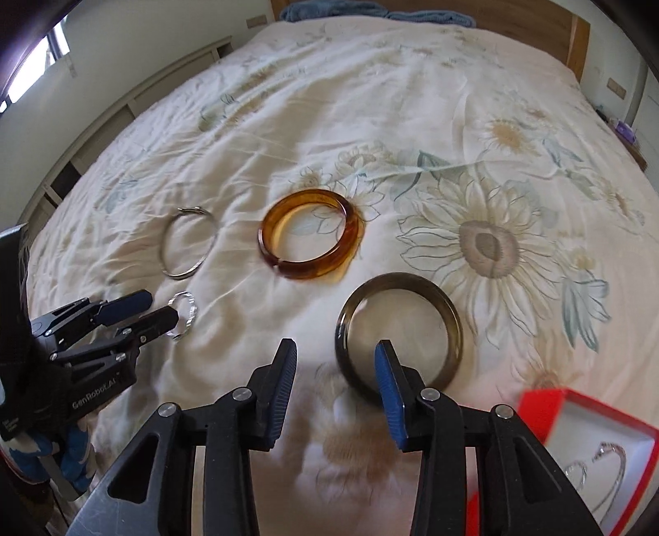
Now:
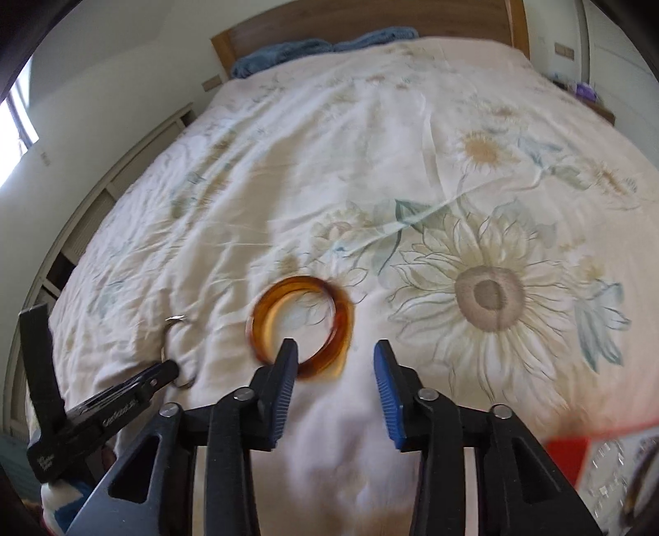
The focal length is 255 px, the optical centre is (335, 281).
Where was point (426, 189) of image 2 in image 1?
[449, 150]
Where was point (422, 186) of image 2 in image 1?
[445, 146]
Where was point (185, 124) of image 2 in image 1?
[221, 55]
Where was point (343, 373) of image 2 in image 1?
[344, 278]
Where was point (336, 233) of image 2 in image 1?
[361, 162]
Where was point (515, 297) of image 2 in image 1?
[510, 255]
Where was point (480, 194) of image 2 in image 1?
[497, 166]
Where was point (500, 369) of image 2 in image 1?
[486, 309]
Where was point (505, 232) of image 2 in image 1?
[512, 201]
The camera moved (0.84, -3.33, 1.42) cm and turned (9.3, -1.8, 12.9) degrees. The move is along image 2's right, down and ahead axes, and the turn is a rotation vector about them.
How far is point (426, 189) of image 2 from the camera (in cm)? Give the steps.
In image 1: (449, 150)
Lens distortion: too large to triangulate
Depth ≈ 21.1 cm
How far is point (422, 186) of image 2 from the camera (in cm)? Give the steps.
In image 1: (445, 146)
Lens distortion: too large to triangulate
Depth ≈ 21.6 cm
